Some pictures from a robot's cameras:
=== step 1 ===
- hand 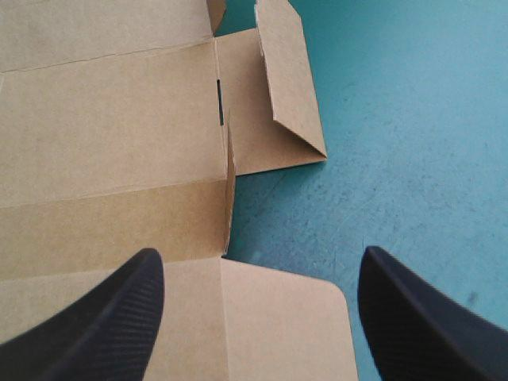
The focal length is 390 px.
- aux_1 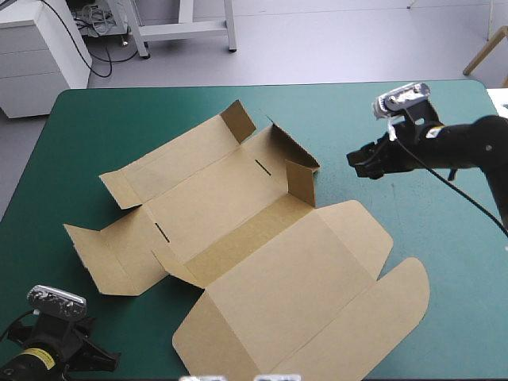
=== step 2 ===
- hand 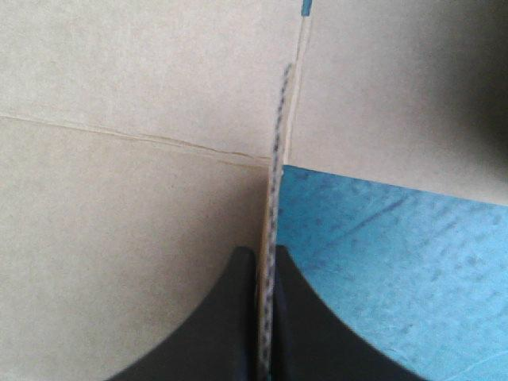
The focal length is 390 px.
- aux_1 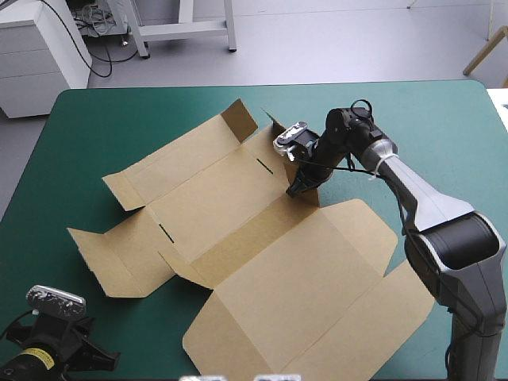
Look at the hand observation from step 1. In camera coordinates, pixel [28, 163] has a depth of 43.3 centimeters.
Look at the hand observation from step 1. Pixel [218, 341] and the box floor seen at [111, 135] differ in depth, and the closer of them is pixel [218, 341].
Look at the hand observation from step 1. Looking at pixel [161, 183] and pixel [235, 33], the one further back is pixel [235, 33].
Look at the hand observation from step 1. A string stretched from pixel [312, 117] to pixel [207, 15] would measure 19.8 centimeters.
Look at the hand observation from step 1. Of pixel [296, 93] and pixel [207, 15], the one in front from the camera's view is pixel [296, 93].
